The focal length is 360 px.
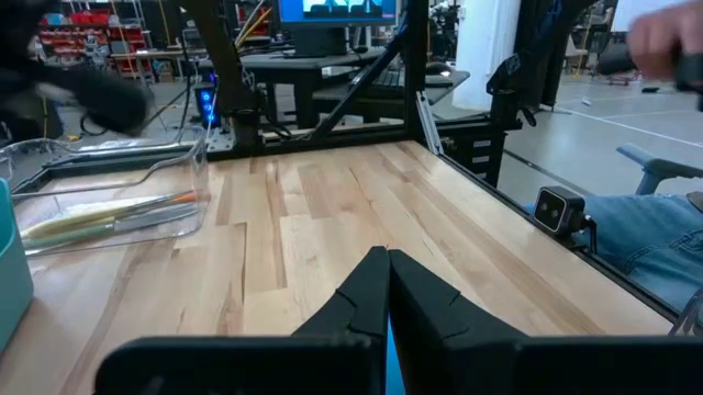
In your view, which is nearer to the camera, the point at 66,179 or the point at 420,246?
the point at 420,246

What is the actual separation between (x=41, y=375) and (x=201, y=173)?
0.315 metres

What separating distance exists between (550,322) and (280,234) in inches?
10.20

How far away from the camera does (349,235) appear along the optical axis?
1.209 ft

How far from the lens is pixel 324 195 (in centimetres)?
44.1

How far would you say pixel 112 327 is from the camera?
0.285 m

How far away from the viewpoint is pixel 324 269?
1.077 ft

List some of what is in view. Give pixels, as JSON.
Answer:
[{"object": "thin blue strip", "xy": [392, 357]}]

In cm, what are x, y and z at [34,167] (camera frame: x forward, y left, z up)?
(56.4, 51.3, 5.4)

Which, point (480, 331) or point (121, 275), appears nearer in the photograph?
point (480, 331)

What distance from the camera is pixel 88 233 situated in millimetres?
401

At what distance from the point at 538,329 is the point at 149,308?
0.312 metres

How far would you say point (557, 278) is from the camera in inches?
11.87

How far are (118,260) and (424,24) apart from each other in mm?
675

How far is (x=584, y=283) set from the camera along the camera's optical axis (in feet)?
0.965

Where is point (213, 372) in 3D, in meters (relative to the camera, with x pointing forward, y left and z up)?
(0.035, 0.014, -0.017)

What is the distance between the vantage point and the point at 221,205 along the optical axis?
17.10 inches

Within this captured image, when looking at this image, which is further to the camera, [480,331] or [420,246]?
[420,246]
